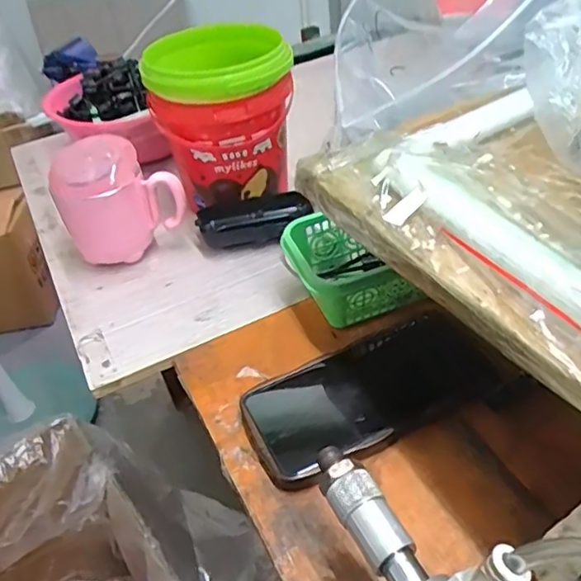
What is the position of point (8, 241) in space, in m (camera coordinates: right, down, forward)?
(-0.693, -0.121, 1.409)

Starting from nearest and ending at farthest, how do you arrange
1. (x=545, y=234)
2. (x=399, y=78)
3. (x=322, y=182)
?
(x=545, y=234)
(x=322, y=182)
(x=399, y=78)

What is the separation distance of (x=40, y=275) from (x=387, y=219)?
1.388 m

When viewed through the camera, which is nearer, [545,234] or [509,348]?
[509,348]

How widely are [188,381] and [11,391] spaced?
105.7 cm

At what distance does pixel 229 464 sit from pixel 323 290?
0.132 meters

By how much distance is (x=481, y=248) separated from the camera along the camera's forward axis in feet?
0.900

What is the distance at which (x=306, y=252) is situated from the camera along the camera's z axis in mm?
473

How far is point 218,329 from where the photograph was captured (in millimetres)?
465

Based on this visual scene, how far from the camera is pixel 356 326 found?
0.440 meters

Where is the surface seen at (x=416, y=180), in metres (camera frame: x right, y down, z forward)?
(0.069, -0.061, 0.316)

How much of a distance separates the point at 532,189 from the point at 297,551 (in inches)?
9.38

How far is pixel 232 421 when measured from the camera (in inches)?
15.36

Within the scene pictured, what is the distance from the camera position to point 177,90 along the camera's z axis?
487 mm

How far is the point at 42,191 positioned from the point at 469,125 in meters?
0.487

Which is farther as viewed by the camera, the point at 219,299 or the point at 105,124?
the point at 105,124

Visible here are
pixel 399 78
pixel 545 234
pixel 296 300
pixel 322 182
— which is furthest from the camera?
pixel 399 78

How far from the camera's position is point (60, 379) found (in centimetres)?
159.4

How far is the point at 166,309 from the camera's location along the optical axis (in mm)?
489

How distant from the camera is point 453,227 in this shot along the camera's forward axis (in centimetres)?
29.1

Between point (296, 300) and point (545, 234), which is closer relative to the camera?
point (545, 234)

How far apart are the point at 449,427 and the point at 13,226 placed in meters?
1.314

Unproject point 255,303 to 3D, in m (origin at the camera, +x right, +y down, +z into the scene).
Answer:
(-0.029, 0.011, 0.479)
